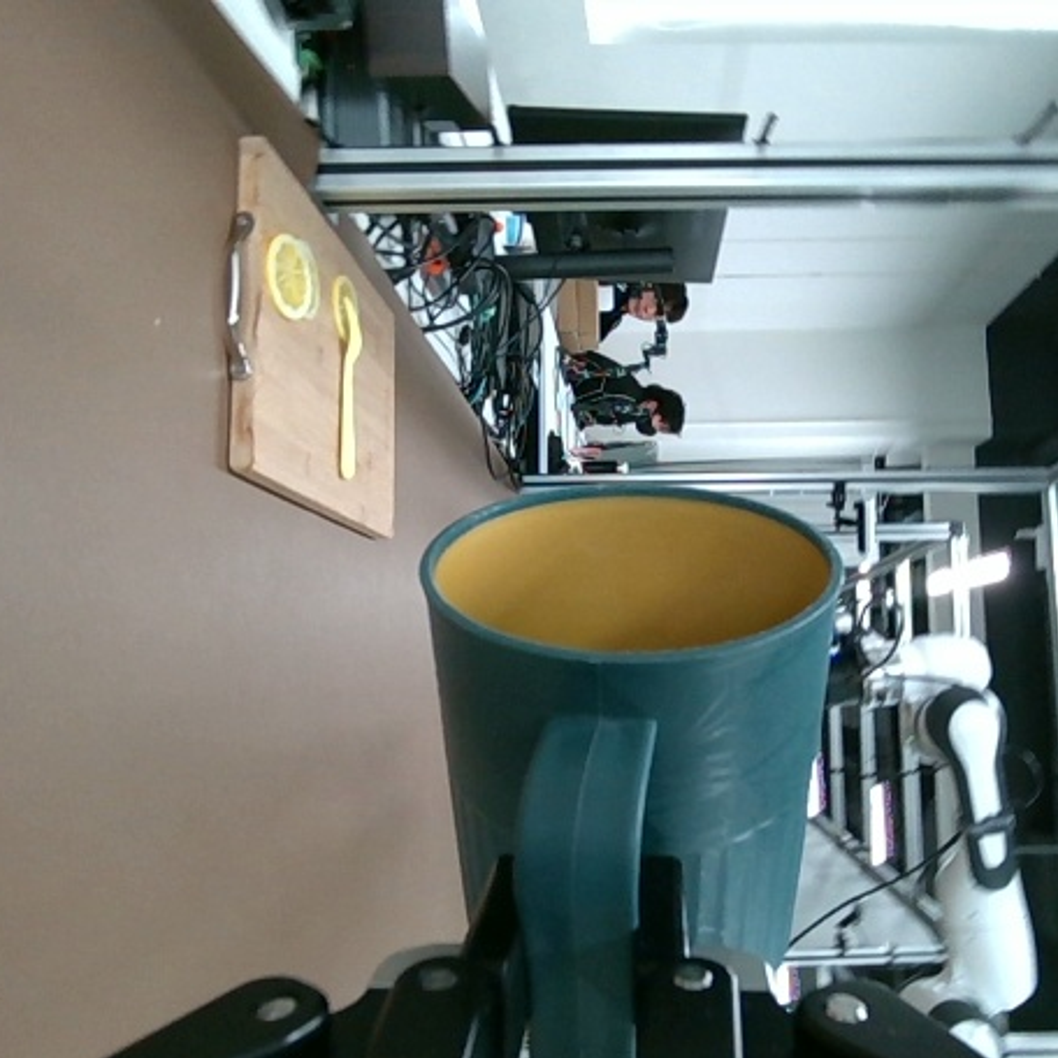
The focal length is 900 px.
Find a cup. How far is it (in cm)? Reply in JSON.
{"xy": [560, 604], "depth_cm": 20.1}
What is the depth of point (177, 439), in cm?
53.3
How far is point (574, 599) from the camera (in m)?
0.203
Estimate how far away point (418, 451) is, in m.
1.095
